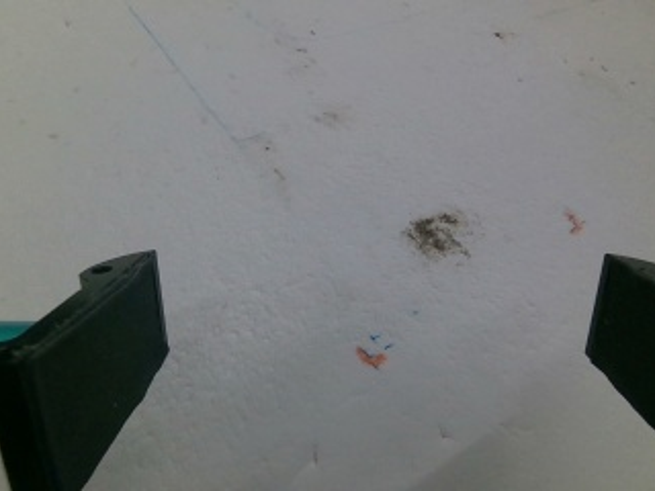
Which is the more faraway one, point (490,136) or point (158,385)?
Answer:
Point (490,136), it's more distant.
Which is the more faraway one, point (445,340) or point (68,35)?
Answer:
Point (68,35), it's more distant.
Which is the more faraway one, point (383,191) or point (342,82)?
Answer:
Point (342,82), it's more distant.
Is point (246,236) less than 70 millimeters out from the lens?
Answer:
No.
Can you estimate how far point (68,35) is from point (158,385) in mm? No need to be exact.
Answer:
My estimate is 198 millimeters.
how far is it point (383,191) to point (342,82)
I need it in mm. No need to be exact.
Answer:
It comes to 73 millimeters.
